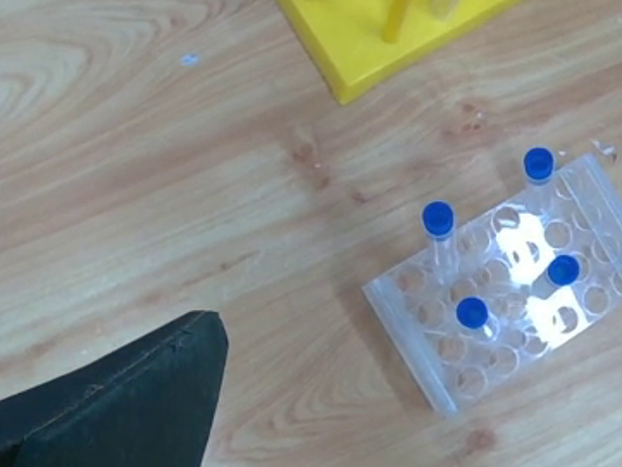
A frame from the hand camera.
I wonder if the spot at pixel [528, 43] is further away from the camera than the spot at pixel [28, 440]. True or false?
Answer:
True.
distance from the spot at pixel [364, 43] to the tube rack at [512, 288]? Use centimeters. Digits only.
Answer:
14.7
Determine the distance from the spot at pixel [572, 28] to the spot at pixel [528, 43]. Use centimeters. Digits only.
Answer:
2.9
